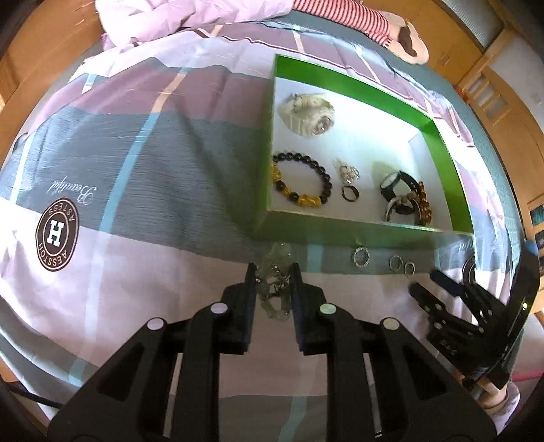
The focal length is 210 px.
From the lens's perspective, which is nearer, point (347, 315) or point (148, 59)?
point (347, 315)

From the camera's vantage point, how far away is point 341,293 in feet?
0.621

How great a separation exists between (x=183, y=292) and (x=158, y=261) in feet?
0.111

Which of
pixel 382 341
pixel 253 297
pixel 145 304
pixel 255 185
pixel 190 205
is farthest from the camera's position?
pixel 255 185

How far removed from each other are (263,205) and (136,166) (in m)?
0.153

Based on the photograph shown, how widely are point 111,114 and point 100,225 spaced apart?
16.2cm

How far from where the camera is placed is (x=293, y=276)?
0.110 m

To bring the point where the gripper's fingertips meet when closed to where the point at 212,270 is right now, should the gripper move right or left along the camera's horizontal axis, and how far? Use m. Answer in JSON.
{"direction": "left", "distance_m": 0.051}

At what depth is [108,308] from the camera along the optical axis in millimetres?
132

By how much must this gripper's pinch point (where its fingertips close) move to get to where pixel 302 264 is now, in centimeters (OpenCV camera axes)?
(2.9, 1.0, 6.0)

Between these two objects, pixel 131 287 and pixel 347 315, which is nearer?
pixel 347 315

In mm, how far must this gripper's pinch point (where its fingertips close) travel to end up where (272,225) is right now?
34

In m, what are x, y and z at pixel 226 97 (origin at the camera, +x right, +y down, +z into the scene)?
(-0.061, -0.159, 0.243)

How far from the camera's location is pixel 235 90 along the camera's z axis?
0.828 feet

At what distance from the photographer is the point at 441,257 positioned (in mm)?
239

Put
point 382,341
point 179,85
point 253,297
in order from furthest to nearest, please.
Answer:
point 179,85
point 253,297
point 382,341

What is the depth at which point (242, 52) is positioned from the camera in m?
0.300

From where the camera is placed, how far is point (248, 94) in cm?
25.5

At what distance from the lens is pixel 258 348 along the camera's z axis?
154 mm

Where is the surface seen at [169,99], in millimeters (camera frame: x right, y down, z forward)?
(-136, -155, 222)

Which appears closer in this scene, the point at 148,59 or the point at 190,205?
the point at 190,205

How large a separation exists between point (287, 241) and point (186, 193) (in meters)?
0.104

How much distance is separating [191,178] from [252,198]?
64 millimetres

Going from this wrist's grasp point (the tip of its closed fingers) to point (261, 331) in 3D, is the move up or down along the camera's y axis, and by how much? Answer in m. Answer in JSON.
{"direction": "down", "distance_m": 0.063}

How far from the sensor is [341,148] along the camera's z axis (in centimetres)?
25.5

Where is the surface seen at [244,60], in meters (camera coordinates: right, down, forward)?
(-0.048, -0.275, 0.291)

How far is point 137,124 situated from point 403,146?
407 millimetres
